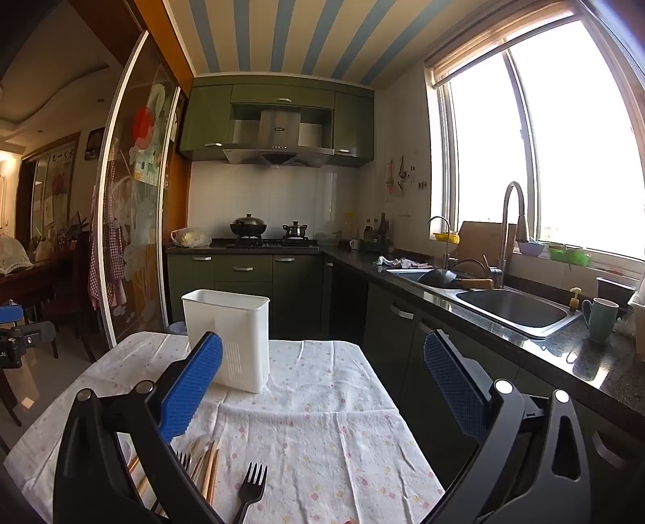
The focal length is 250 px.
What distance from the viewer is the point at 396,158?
186.6 centimetres

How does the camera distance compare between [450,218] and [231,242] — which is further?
[231,242]

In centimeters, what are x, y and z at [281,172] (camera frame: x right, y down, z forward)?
(-38.1, -94.3, 234.6)

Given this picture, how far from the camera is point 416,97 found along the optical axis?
148.6 cm

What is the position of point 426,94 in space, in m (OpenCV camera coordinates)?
(0.777, -1.262, 1.373)

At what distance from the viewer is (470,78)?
42.81 inches

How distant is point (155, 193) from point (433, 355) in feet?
6.41

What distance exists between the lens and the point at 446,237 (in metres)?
1.35

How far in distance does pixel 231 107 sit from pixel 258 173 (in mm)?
732

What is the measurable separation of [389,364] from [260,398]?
67.9 centimetres

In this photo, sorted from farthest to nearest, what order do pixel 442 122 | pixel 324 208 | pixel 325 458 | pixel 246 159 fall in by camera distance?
pixel 324 208, pixel 246 159, pixel 442 122, pixel 325 458

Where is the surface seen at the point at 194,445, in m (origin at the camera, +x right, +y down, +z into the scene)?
(-0.166, 0.236, 0.234)

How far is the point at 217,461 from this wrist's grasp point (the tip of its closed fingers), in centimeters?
25.5

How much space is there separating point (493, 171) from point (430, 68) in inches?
39.55

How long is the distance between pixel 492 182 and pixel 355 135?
1354 mm

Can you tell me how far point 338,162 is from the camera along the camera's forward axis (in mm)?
2323

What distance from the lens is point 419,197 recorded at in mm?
1618

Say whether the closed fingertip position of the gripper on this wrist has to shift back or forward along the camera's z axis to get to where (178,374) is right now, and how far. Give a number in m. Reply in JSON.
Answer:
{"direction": "back", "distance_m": 0.061}

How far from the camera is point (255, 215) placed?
235.3cm

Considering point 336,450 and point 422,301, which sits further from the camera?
point 422,301

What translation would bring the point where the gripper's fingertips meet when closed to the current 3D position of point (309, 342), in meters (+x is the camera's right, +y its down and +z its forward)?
(-0.026, 0.147, 0.459)

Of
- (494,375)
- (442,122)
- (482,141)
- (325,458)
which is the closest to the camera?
(325,458)

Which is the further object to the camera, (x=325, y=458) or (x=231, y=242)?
(x=231, y=242)

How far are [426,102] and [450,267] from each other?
1.22 metres

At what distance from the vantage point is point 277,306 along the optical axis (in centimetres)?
200.1

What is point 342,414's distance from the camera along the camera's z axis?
1.078ft

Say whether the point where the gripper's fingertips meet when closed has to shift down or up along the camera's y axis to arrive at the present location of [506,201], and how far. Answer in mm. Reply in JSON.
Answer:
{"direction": "up", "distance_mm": 293}
